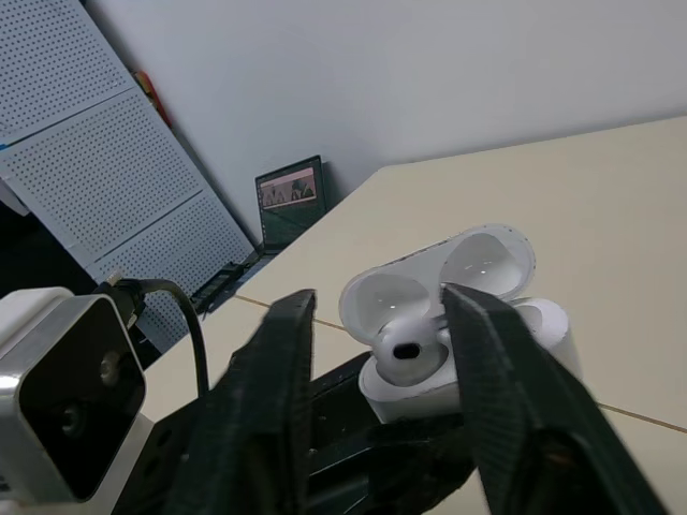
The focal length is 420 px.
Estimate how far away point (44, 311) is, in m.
0.109
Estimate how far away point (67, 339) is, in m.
0.105
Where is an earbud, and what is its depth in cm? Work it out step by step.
Position in the image: (409, 353)
Edge pixels: (395, 319), (421, 380)
Span in pixels = √((421 − 395)² + (380 − 319)²) = 66 px
True span ≈ 1.7 cm
Distance from the camera = focal length × true span / span in pixels = 420 × 1.7 / 66 = 10.8 cm
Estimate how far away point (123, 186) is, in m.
1.098
